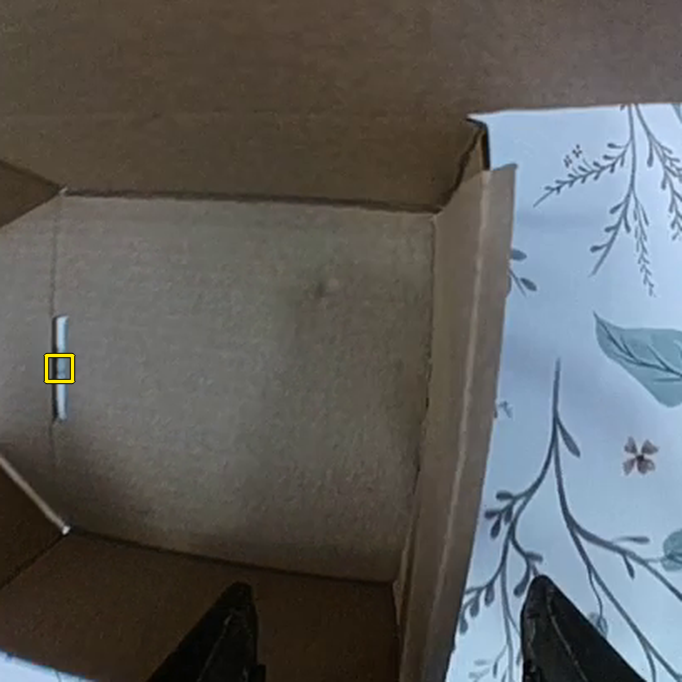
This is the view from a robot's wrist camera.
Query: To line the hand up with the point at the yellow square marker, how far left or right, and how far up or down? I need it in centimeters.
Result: left 9.3 cm / up 1.2 cm
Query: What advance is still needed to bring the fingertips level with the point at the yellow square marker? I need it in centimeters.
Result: 6.3 cm
